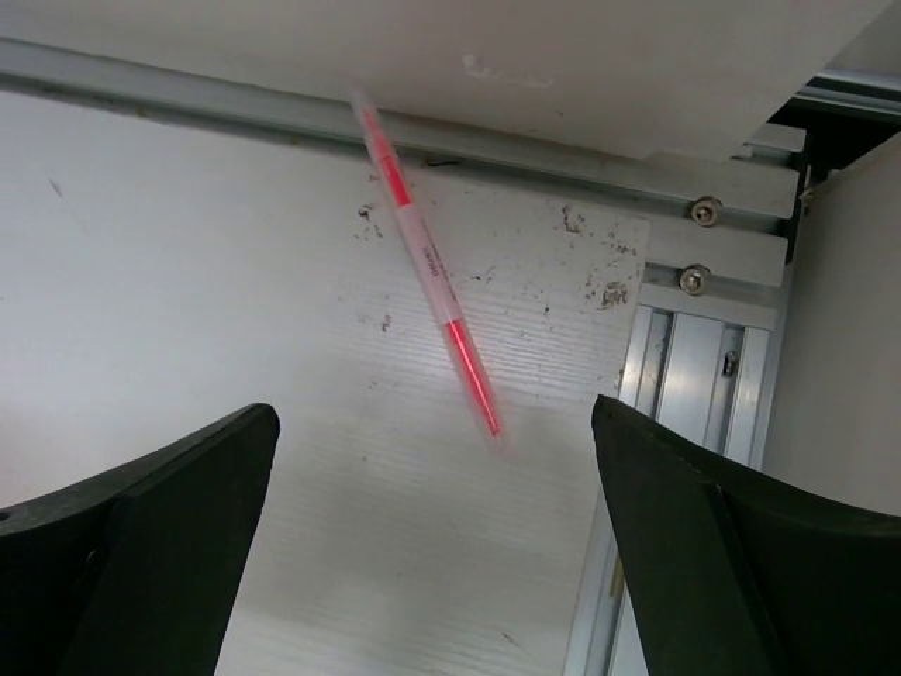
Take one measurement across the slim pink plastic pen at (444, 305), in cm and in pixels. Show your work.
True size ≈ 15.0 cm
Opposite edges: (357, 90), (497, 436)
Size in the image = sqrt((497 - 357)^2 + (436 - 90)^2) = 373 px
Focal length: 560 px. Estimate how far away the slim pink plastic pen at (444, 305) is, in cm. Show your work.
Depth = focal length * true size / size in the image = 560 * 15.0 / 373 = 22.5 cm
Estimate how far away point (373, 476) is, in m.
0.214
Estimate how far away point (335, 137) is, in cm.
23.2
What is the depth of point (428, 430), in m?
0.215
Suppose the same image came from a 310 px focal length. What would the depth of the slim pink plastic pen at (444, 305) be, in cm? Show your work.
Depth = focal length * true size / size in the image = 310 * 15.0 / 373 = 12.5 cm
